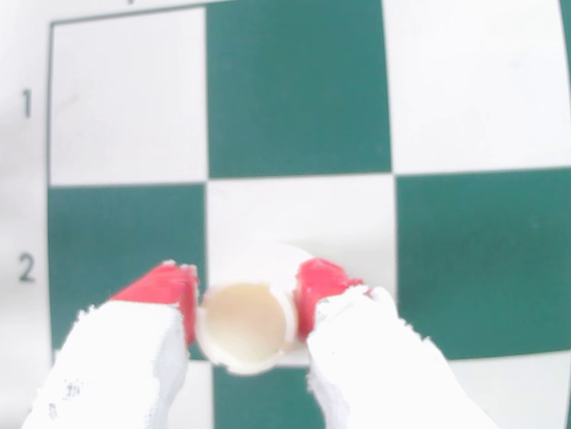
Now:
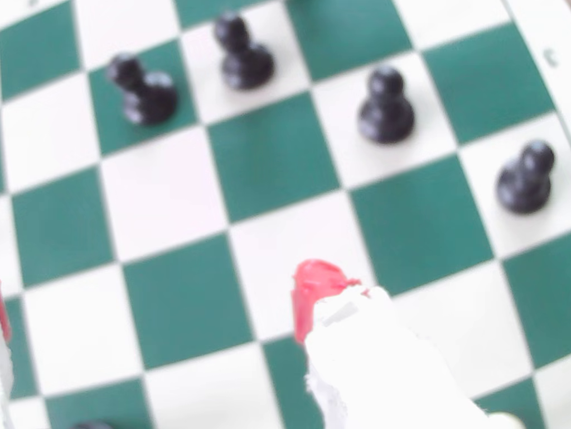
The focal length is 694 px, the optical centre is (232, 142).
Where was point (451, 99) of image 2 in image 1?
out of view
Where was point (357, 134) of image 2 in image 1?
out of view
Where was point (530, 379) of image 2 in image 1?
out of view
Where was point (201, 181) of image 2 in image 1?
out of view
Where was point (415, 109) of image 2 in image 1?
out of view
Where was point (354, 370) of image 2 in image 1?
on the gripper
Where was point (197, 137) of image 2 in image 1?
out of view
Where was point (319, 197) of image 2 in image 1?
out of view
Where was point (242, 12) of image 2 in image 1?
out of view
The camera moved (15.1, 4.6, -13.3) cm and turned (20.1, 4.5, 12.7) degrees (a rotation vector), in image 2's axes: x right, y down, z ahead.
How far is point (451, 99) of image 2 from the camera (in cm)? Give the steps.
Same point in image 1: out of view, so can't triangulate
Estimated depth ≈ 21.0 cm
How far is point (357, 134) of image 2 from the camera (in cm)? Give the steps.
Same point in image 1: out of view, so can't triangulate
Estimated depth ≈ 21.3 cm
